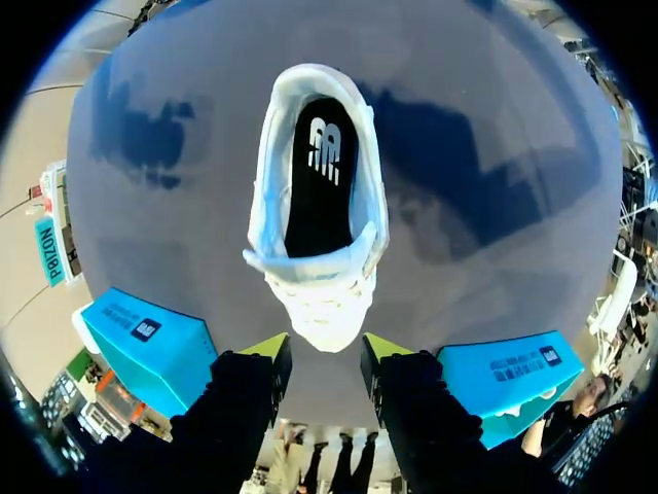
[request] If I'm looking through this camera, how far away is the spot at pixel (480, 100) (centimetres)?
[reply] 16.2 cm
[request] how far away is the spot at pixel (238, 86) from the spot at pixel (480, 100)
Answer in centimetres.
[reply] 29.3 cm
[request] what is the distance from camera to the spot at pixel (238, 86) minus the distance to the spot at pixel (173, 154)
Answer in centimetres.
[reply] -3.8 cm
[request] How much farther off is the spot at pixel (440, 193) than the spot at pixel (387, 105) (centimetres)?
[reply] 2.8 cm
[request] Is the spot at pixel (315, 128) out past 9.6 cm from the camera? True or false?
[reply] true
